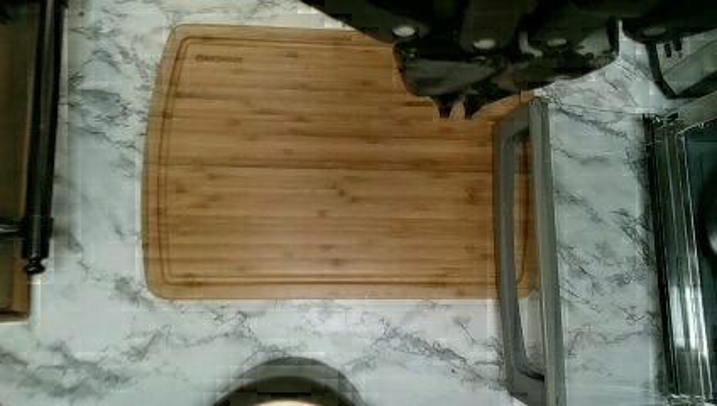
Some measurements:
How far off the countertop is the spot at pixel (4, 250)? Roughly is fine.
It's 5 cm up.
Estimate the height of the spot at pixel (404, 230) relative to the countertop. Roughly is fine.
Its height is 2 cm.
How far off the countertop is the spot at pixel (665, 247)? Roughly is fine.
Its height is 3 cm.
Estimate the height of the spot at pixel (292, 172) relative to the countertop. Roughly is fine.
Its height is 2 cm.
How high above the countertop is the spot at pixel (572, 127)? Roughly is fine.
It's 0 cm up.
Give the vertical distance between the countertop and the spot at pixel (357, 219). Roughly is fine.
Its height is 2 cm.
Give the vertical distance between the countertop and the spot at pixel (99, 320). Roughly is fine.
Its height is 0 cm.
